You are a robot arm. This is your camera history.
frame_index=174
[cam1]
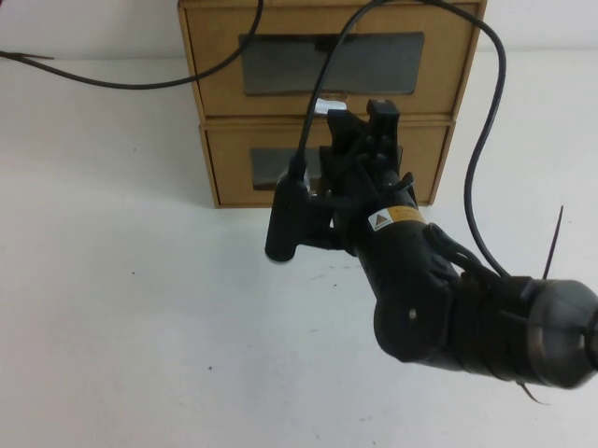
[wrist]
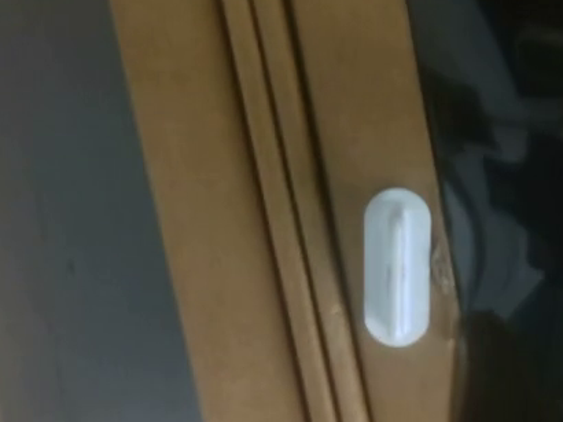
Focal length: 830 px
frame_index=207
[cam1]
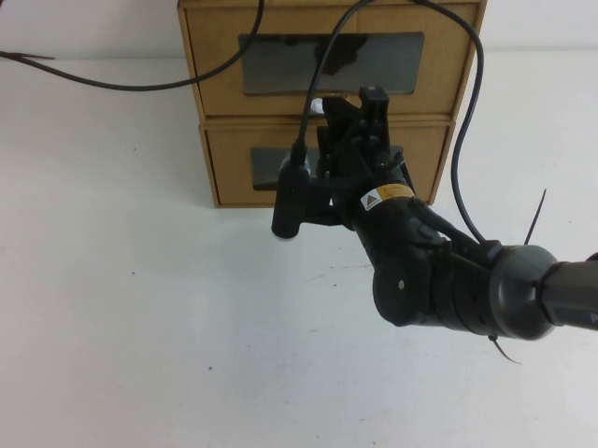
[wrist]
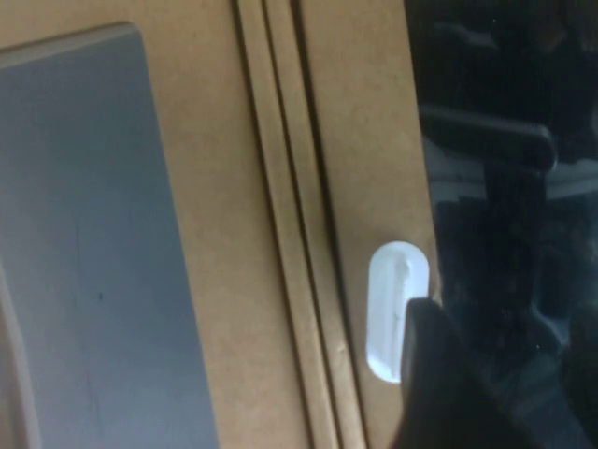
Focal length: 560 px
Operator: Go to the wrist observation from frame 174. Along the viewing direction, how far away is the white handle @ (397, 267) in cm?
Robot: 20.2 centimetres
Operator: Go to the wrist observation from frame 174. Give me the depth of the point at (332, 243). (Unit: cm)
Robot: 20.9 centimetres
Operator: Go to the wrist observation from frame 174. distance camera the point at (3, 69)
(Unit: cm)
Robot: 22.4 centimetres
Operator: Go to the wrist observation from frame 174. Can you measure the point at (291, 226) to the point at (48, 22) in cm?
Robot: 8.3 centimetres
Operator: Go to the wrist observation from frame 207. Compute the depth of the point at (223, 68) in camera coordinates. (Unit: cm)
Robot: 16.0 centimetres
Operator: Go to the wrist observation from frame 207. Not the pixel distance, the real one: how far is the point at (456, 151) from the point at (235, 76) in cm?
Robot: 6.6 centimetres
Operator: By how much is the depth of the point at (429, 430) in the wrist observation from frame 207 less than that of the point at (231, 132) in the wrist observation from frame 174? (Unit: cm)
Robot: 14.3 centimetres
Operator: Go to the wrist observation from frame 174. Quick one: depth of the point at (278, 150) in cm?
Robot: 20.8 centimetres
